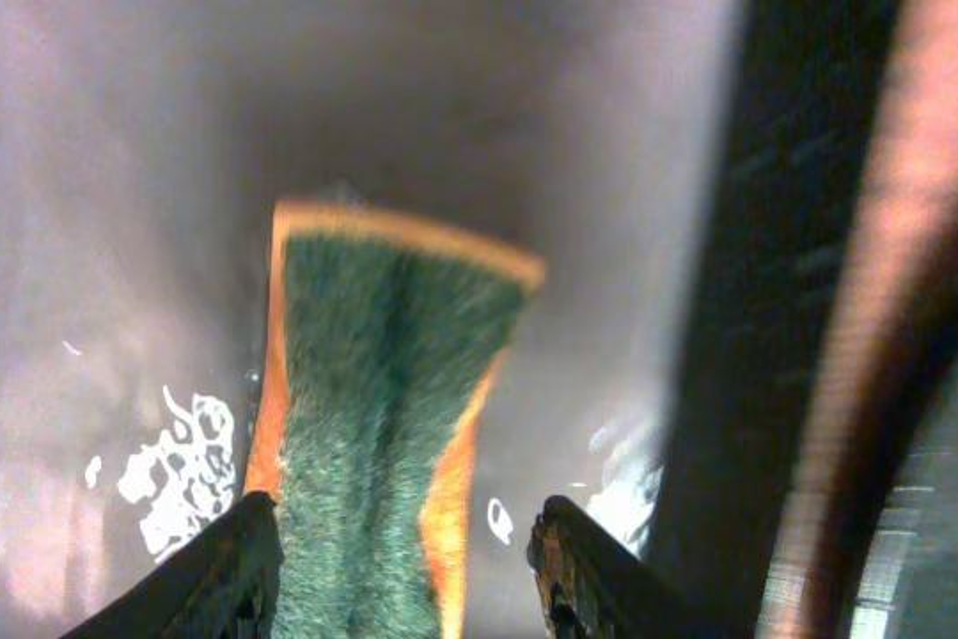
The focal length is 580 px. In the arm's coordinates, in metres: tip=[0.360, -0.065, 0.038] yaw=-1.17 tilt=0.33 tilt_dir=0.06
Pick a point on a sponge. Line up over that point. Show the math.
Sponge: pixel (400, 293)
Spot straight below the gripper: (387, 451)
Offset right in the picture ≈ 0.002 m
Offset up in the picture ≈ 0.035 m
Picture right, in the arm's axes = (cos(yaw), sin(yaw)) = (cos(-1.17), sin(-1.17)) = (0.390, -0.921)
Picture up, in the arm's axes = (-sin(yaw), cos(yaw)) = (0.921, 0.390)
Move = offset right * picture right + offset up * picture up = 0.002 * (0.390, -0.921) + 0.035 * (0.921, 0.390) = (0.033, 0.012) m
Target = tip + move = (0.360, -0.065) + (0.033, 0.012) = (0.393, -0.053) m
Distance to move = sqrt(0.033^2 + 0.012^2) = 0.035 m
Already lined up (within 0.02 m)? 0.035 >= 0.02, so no
